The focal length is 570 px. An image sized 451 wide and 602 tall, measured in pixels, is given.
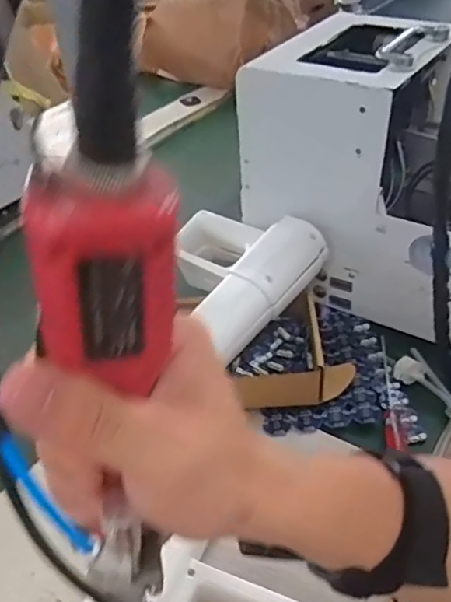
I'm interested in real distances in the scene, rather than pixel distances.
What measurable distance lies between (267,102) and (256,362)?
10.50 inches

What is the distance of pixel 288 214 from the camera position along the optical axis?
0.676m

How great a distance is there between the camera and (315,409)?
0.586m

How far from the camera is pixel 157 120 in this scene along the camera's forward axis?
4.291 ft

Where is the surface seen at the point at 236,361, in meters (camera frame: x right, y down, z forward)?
(0.012, 0.066, 0.603)

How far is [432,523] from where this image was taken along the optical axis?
10.08 inches

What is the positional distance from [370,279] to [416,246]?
0.073 metres

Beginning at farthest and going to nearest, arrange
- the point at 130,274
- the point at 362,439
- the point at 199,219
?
1. the point at 199,219
2. the point at 362,439
3. the point at 130,274

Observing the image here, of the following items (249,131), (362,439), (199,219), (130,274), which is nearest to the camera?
(130,274)

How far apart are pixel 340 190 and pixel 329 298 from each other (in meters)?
0.142

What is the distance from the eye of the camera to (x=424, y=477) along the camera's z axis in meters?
0.267

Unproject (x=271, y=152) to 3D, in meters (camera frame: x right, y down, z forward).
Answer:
(0.051, -0.158, 0.642)

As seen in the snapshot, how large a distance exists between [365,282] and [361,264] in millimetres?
23

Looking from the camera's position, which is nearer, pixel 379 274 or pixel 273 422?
pixel 273 422

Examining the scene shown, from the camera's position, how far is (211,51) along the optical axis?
51.34 inches

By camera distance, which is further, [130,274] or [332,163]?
[332,163]

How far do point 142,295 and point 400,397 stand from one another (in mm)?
489

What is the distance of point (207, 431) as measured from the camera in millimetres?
191

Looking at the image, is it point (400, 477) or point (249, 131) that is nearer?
point (400, 477)

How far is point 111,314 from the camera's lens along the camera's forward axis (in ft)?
0.535

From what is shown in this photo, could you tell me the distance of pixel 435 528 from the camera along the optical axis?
255mm

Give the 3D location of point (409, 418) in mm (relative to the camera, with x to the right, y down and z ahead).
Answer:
(188, 121, 573)

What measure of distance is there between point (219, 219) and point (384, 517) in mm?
501
